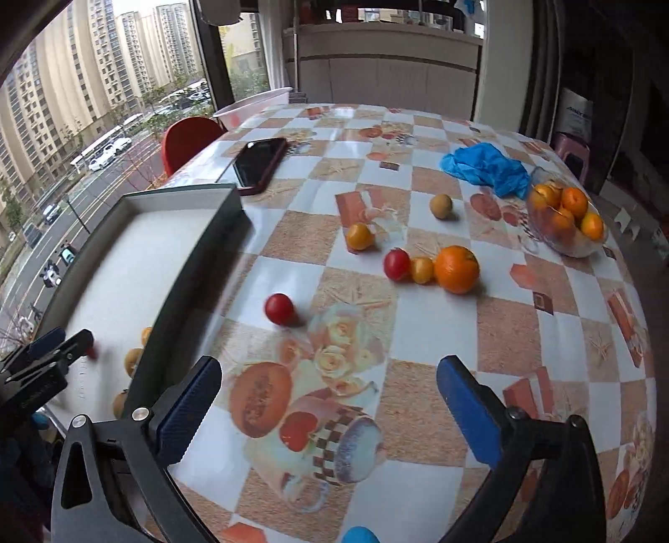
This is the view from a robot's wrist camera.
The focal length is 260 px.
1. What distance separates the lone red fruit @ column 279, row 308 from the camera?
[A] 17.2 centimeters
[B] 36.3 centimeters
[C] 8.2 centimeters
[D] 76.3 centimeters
[A] 17.2 centimeters
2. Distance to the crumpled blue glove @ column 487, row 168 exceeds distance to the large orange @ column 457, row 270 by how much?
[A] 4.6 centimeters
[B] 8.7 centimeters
[B] 8.7 centimeters
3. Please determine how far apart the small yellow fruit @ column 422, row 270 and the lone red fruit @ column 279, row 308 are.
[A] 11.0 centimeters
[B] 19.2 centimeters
[A] 11.0 centimeters
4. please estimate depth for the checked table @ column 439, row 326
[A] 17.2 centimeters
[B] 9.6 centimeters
[A] 17.2 centimeters
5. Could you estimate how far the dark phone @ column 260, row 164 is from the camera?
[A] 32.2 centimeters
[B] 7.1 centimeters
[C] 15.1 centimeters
[A] 32.2 centimeters
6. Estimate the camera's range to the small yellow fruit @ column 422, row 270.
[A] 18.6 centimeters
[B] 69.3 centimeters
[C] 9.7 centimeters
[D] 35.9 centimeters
[A] 18.6 centimeters
